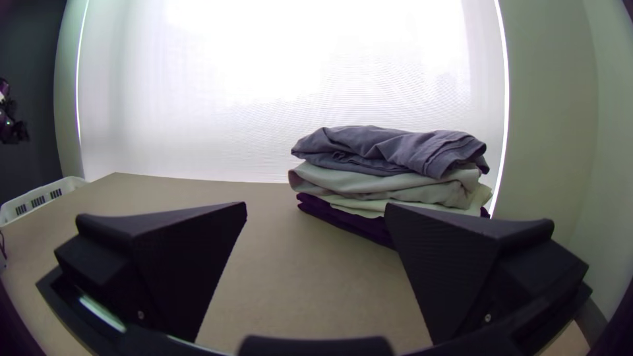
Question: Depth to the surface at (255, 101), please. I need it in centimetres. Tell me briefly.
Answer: 61.9cm from the camera.

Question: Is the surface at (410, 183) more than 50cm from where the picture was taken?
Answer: no

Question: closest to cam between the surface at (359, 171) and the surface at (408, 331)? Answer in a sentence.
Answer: The closer one is the surface at (408, 331).

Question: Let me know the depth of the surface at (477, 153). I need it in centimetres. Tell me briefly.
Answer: Roughly 25.1cm from the viewpoint.

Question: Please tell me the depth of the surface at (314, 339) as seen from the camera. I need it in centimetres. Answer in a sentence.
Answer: The depth is 15.9cm.

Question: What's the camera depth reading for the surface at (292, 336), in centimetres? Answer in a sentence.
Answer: It's 16.2cm away.

